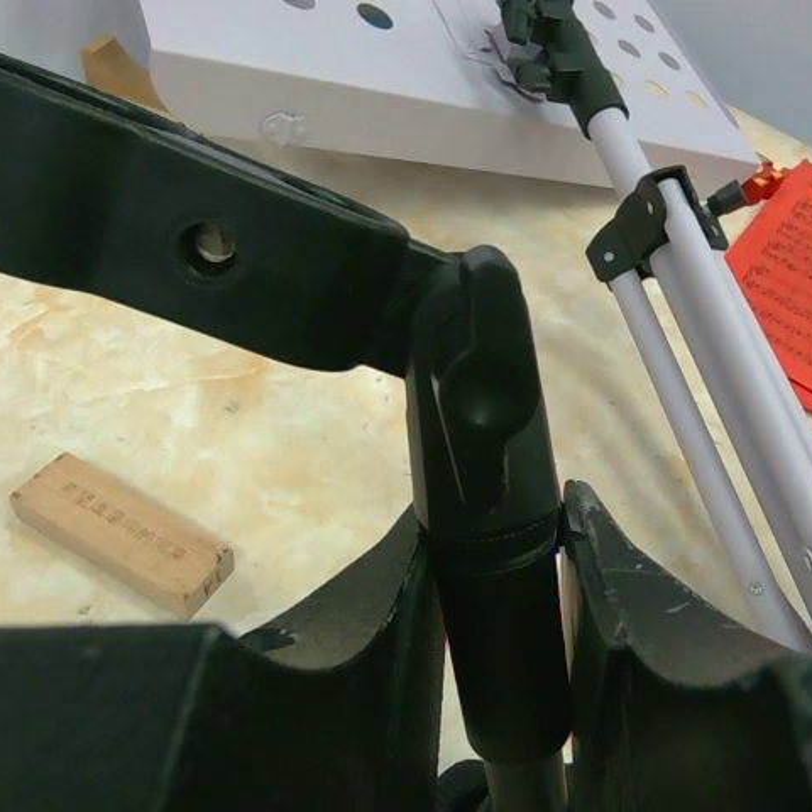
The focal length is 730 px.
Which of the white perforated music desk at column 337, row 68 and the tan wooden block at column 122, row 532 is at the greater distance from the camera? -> The white perforated music desk
